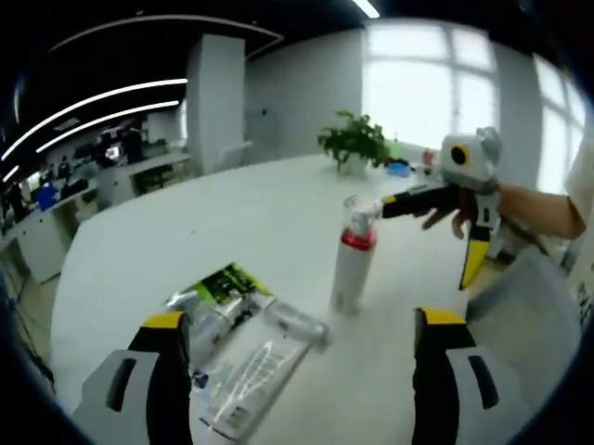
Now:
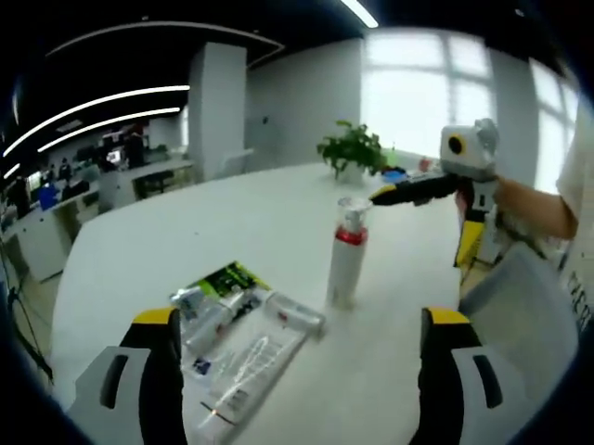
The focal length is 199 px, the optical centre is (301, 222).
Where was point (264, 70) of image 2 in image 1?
[263, 62]
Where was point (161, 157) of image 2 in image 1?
[160, 151]
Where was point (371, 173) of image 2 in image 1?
[374, 165]
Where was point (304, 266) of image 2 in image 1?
[306, 267]
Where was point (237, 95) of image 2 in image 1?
[235, 87]
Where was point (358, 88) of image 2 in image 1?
[359, 79]
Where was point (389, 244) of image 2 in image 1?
[394, 241]
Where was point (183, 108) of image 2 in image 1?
[181, 102]
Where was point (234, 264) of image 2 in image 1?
[231, 266]
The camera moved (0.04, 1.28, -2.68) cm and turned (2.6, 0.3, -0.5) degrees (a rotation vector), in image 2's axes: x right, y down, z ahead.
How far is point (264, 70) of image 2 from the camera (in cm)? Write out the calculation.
Same point in image 1: (263, 62)
Lens distortion: too large to triangulate
Depth ≈ 288.2 cm
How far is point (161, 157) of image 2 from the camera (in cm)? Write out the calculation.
Same point in image 1: (160, 151)
Lens distortion: too large to triangulate
Depth ≈ 278.3 cm
